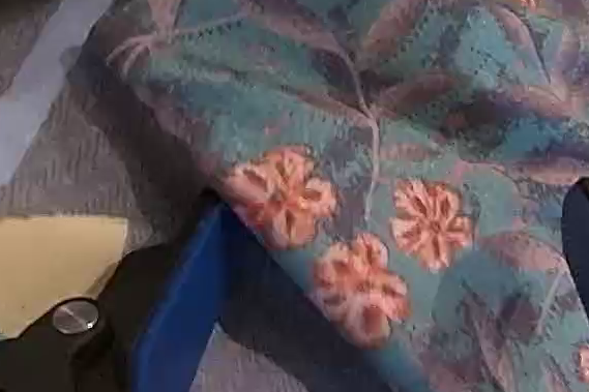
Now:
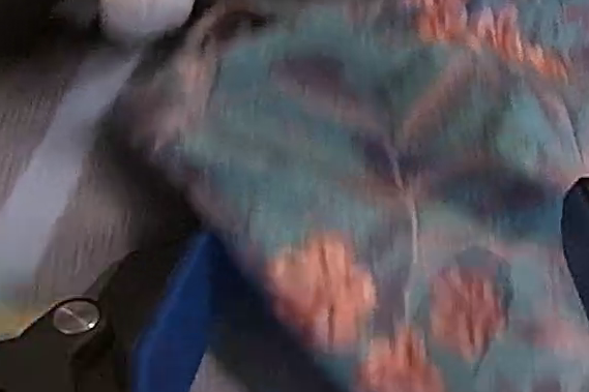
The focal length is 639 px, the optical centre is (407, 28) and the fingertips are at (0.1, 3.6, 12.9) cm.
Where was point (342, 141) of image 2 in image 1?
[302, 59]
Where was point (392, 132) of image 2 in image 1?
[351, 50]
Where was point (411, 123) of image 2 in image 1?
[369, 41]
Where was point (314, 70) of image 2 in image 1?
out of view
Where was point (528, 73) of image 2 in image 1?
out of view
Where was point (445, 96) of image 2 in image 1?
[401, 15]
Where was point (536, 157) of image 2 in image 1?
[496, 74]
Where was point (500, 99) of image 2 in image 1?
[456, 17]
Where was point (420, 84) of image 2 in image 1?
[376, 4]
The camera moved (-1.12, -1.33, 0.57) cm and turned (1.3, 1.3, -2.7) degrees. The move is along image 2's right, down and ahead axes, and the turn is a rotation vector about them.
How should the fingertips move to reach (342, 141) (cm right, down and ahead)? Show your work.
Match in image 1: (302, 59)
Lens distortion: small
Without the rotation = (302, 59) rotated by (-1.3, -1.3, 2.7) degrees = (285, 68)
Shift in y = 68 - 141 = -73 px
Pixels from centre = 68 - 28 = 40 px
Depth = (focal length × move down - pixels from centre × move ahead) / shift = (639 × (-1.33) - 40 × 0.57) / (-73) = (-849.87 - 22.8) / (-73) = -872.67 / (-73) = 12.0 cm
Right of the camera = (x - centre x) × depth / focal length = (342 - 407) × 12.0 / 639 = -1.2 cm
Down from the camera = (y - centre y) × depth / focal length = (141 - 28) × 12.0 / 639 = 2.1 cm
Offset = (right, down, depth) - fingertips = (-1.2, 2.1, 12.0) - (0.1, 3.6, 12.9) = (-1.3, -1.5, -0.9) cm
Would the fingertips close on that exact spot? maybe
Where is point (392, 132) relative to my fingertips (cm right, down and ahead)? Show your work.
Match in image 1: (351, 50)
Lens distortion: small
Without the rotation = (351, 50) rotated by (-1.3, -1.3, 2.7) degrees = (335, 62)
Shift in y = 62 - 132 = -70 px
Pixels from centre = 62 - 28 = 34 px
Depth = (focal length × move down - pixels from centre × move ahead) / shift = (639 × (-1.33) - 34 × 0.57) / (-70) = (-849.87 - 19.38) / (-70) = -869.25 / (-70) = 12.4 cm
Right of the camera = (x - centre x) × depth / focal length = (392 - 407) × 12.4 / 639 = -0.3 cm
Down from the camera = (y - centre y) × depth / focal length = (132 - 28) × 12.4 / 639 = 2.0 cm
Offset = (right, down, depth) - fingertips = (-0.3, 2.0, 12.4) - (0.1, 3.6, 12.9) = (-0.4, -1.6, -0.5) cm
Would the fingertips close on that exact spot? maybe
